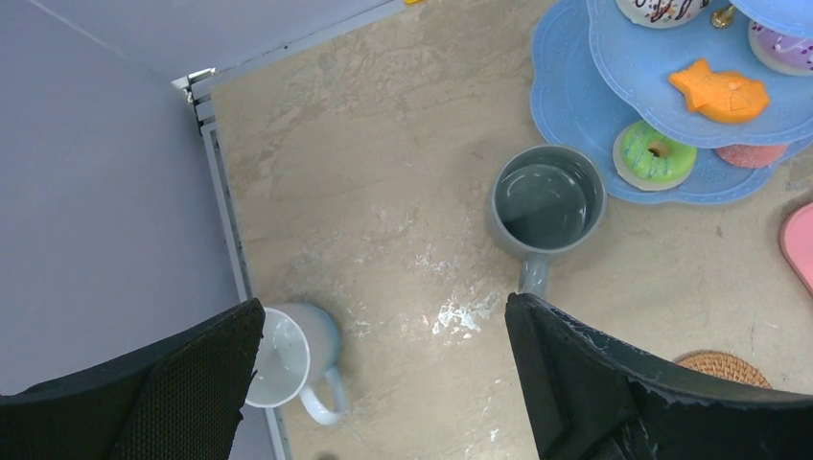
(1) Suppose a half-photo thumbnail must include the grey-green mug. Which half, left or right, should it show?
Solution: right
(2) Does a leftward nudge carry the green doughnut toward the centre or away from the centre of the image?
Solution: toward the centre
